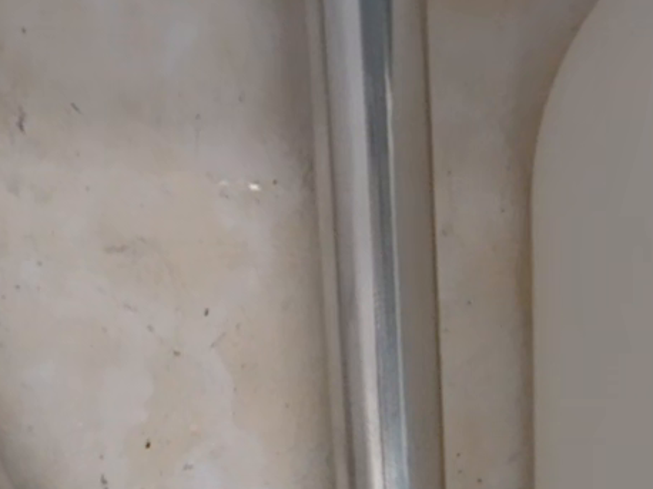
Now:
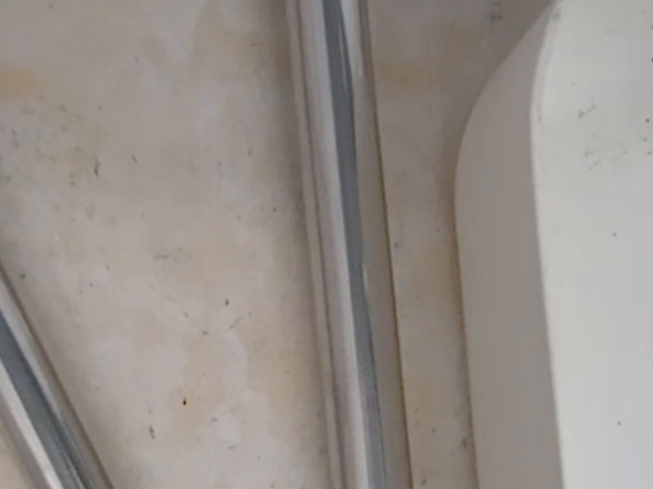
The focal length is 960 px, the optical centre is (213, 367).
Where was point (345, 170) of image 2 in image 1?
[378, 147]
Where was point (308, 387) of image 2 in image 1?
[315, 421]
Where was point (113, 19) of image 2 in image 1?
out of view
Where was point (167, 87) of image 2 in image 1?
[123, 0]
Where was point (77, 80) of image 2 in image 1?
out of view
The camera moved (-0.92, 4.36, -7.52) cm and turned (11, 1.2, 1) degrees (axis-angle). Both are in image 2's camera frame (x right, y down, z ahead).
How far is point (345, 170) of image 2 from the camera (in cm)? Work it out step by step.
In image 1: (378, 147)
Lens distortion: small, but non-square pixels can throw off triangulation
Depth by eye ≈ 24.7 cm
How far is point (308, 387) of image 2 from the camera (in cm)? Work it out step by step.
In image 1: (315, 421)
Lens distortion: small
Corrected for the turn = (315, 421) rotated by (-11, -1.2, -1) degrees = (300, 608)
Shift in y = 608 - 387 = 221 px
Pixels from centre = 608 - 367 = 241 px
Depth = (focal length × move down - pixels from centre × move ahead) / shift = (960 × 4.36 - 241 × (-7.52)) / 221 = (4185.6 - (-1812.32)) / 221 = 5997.92 / 221 = 27.1 cm
